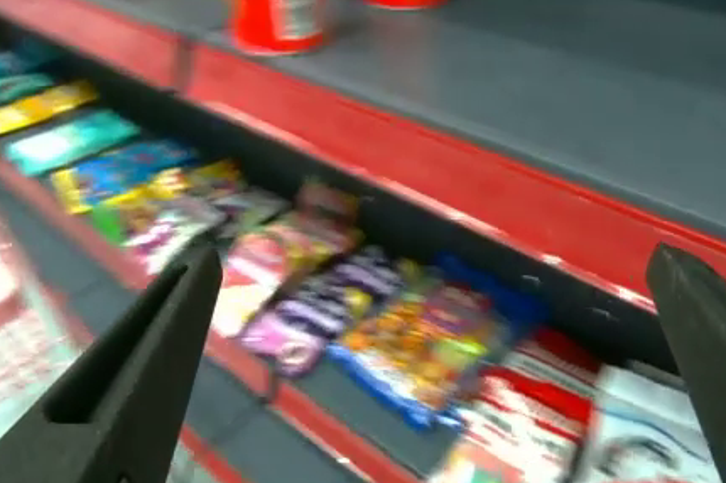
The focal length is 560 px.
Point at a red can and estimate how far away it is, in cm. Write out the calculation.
Position in the image: (279, 27)
Opposite edges: (233, 16), (323, 16)
Apparent size = 323 − 233 = 90 px
Real size ≈ 5.9 cm
Depth = focal length × real size / apparent size = 560 × 5.9 / 90 = 36.7 cm
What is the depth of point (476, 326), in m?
0.712
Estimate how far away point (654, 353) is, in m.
0.687
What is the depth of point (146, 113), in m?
1.208
